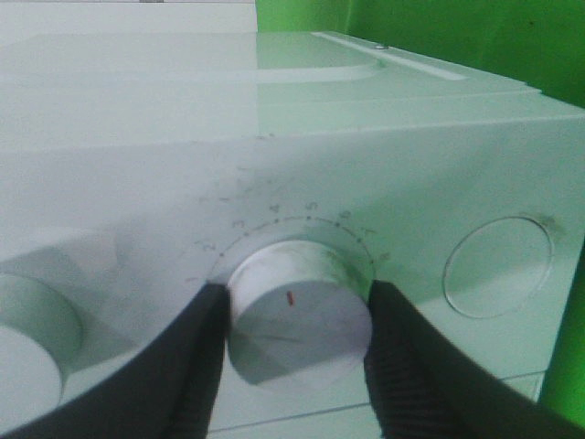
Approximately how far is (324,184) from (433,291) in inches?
1.88

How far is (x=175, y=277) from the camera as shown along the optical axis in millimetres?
116

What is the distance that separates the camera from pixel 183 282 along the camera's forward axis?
0.383ft

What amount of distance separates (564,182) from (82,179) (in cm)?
12.0

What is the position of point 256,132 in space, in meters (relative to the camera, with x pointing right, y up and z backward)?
(-0.009, 0.017, -0.107)

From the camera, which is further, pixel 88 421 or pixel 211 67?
pixel 211 67

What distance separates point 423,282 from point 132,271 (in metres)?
0.078

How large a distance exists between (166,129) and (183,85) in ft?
0.171

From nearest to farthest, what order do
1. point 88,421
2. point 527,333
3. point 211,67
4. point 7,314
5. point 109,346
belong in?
point 88,421, point 7,314, point 109,346, point 527,333, point 211,67

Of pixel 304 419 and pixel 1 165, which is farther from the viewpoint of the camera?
pixel 304 419

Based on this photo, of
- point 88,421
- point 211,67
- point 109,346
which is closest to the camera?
point 88,421

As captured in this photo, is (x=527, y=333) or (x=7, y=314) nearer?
(x=7, y=314)

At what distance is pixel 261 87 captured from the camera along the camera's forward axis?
0.155 m

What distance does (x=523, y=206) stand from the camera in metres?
0.123

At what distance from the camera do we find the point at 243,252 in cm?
11.6

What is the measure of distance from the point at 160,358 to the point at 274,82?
106mm

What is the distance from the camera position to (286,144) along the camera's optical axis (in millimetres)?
106

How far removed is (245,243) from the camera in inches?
4.53

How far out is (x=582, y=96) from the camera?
14.9 centimetres

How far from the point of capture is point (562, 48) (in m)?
0.157

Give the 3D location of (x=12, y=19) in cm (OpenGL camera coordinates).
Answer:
(-42.5, 27.9, -70.0)

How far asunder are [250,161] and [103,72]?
0.323 feet

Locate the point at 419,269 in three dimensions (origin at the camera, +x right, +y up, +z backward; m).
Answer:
(0.035, -0.018, -0.127)
